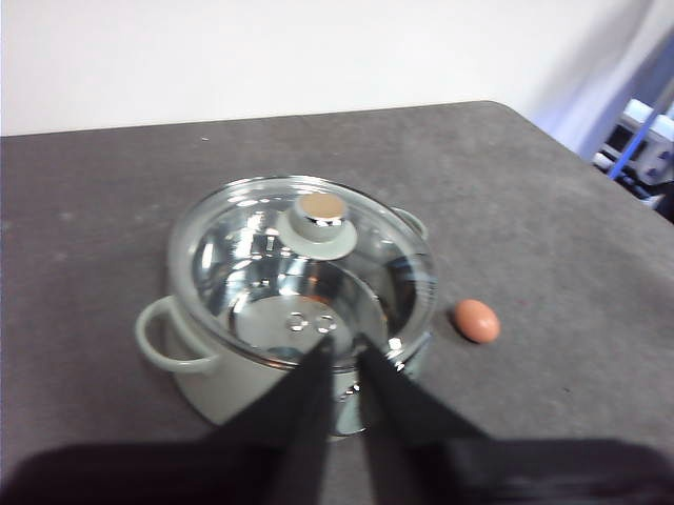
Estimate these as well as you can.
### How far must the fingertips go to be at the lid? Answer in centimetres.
I estimate 39.2 cm.

